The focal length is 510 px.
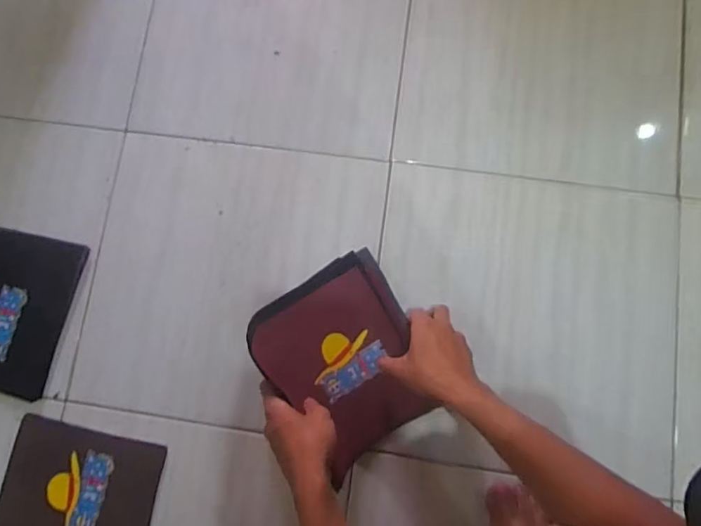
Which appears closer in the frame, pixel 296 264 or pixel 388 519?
pixel 388 519

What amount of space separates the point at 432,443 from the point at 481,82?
0.52 metres

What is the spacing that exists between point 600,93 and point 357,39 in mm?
364

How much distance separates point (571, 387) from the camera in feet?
2.33

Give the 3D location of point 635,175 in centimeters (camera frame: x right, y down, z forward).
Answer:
(39.8, -12.3, 75.3)

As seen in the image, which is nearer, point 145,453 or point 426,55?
point 145,453

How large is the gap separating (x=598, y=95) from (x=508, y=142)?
0.15m

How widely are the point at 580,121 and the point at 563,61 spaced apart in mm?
95

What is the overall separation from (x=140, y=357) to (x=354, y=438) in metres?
0.31

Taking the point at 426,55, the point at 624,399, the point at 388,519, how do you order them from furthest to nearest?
the point at 426,55 → the point at 624,399 → the point at 388,519

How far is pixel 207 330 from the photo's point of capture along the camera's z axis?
699 millimetres

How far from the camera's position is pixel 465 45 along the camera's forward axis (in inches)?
30.97

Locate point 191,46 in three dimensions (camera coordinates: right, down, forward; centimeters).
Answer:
(-24.4, -33.1, 77.2)

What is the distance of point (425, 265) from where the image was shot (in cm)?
72.4

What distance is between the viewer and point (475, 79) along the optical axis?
77.6cm

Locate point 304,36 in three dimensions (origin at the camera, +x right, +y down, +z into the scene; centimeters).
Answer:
(-7.3, -34.9, 78.8)

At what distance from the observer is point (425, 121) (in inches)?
30.08

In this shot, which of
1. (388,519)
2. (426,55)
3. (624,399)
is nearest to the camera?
(388,519)

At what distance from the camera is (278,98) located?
30.25 inches

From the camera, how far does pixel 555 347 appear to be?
718mm

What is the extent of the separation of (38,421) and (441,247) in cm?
59.5

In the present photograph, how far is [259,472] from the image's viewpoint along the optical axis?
660 mm

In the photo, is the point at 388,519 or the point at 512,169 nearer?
the point at 388,519
